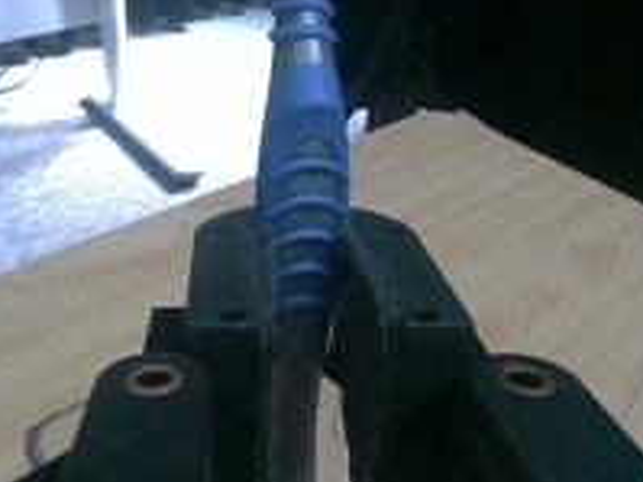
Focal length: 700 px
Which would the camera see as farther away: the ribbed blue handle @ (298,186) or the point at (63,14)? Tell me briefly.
Farther: the point at (63,14)
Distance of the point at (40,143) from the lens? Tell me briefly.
That's 1594 millimetres.
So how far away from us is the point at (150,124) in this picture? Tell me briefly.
Depth: 1704 millimetres.
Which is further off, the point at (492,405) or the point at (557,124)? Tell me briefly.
The point at (557,124).
